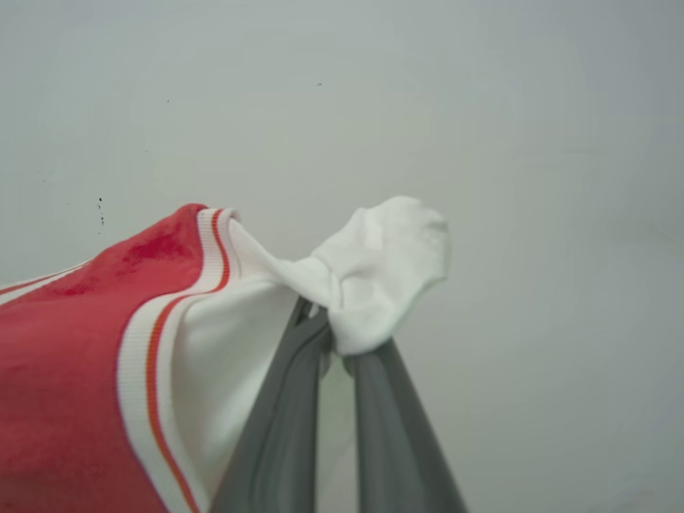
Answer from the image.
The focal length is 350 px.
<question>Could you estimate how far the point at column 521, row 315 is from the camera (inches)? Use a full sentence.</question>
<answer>Seen from the camera, the point at column 521, row 315 lies at a depth of 16.3 in.</answer>
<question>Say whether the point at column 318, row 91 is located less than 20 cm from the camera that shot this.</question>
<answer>Nope</answer>
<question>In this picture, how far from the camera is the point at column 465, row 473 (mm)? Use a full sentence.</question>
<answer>The point at column 465, row 473 sits 433 mm from the camera.</answer>
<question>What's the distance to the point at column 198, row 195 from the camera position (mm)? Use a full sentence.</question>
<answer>The distance between the lens and the point at column 198, row 195 is 434 mm.</answer>
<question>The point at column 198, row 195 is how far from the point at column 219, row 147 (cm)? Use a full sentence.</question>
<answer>Measured point to point, the point at column 219, row 147 and the point at column 198, row 195 are 6.7 cm apart.</answer>
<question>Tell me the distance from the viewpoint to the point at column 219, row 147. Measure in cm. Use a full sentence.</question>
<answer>The distance between the lens and the point at column 219, row 147 is 42.8 cm.</answer>
